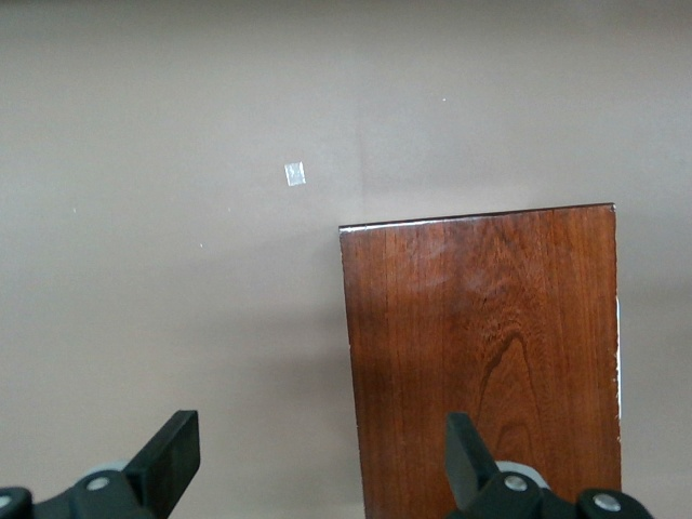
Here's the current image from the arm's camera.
- Compute the depth of the point at (341,340) in camera coordinates. Use inches. Roughly is fine.
= 24
- From the box near (487,357), how far is the point at (434,20)? Use inches. Roughly is fine.
= 18
- Could you check which is nearer to the camera, the point at (94,500) or the box near (487,357)?
= point at (94,500)
- Looking at this photo, would you say the point at (370,453) is nearer to the camera than the point at (241,464)? Answer yes or no.
= yes
- What is the true 3D distance from the point at (94,500) to the point at (410,375)? Use inches. Roughly is fine.
= 13
- The point at (434,20) nearer to the lens than the point at (410,375)? Answer yes or no.
= no
